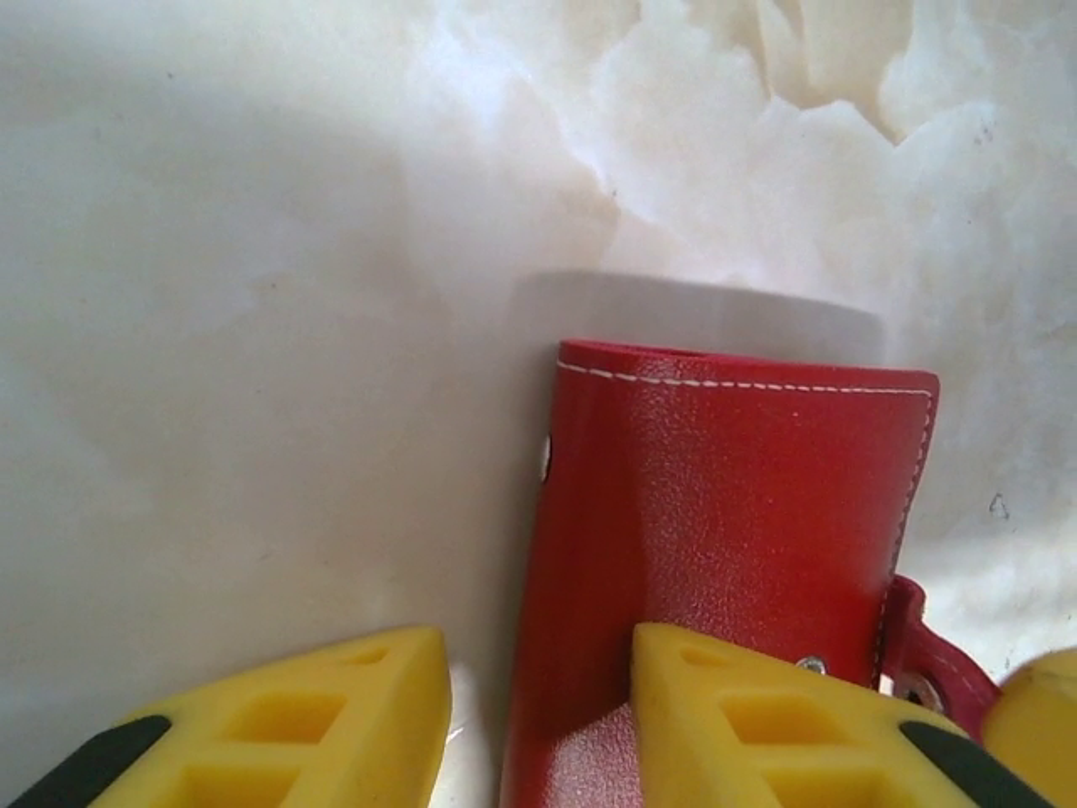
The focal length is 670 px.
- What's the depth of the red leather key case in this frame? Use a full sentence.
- From the viewpoint of this photo, the red leather key case is 3.8 inches away.
